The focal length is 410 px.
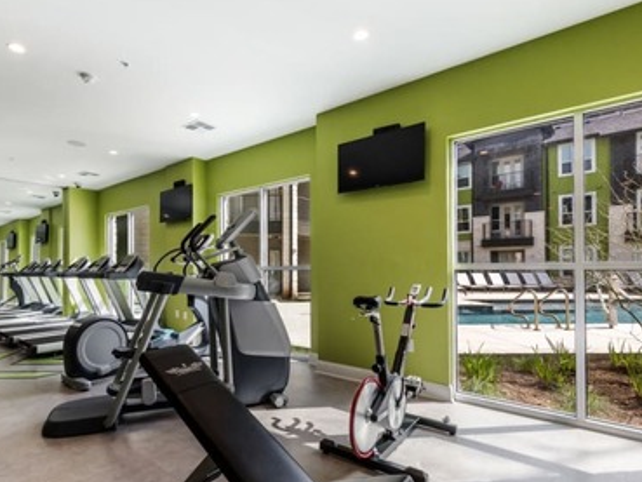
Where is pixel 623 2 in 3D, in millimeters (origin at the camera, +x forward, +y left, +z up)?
(3463, -2149, 1716)

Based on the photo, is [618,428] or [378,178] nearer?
[618,428]

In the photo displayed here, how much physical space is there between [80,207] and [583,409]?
944 centimetres

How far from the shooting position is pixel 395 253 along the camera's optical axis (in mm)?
4574

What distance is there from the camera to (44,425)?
9.06 ft

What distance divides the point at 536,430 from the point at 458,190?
7.41 ft

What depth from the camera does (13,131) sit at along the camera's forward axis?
5.19m

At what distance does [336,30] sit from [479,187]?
2106 mm

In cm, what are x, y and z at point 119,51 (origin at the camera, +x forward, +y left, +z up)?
(354, 181, 167)

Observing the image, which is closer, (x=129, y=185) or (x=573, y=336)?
(x=573, y=336)

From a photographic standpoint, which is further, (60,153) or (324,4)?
(60,153)

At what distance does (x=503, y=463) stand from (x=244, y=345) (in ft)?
6.77

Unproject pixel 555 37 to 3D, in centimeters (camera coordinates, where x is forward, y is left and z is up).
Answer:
(383, -188, 166)

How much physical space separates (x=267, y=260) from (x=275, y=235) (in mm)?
398

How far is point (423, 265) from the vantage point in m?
4.37

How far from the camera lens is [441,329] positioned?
4222 millimetres

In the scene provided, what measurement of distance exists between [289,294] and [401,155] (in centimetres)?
272

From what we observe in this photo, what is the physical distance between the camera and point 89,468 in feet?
7.52

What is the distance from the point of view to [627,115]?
374 cm

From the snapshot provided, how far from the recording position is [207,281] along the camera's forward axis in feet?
9.25

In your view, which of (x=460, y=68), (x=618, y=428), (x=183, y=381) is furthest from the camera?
(x=460, y=68)

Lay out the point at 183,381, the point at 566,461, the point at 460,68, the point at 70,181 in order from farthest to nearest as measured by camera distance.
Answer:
the point at 70,181
the point at 460,68
the point at 566,461
the point at 183,381

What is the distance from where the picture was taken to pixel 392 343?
4.57 m
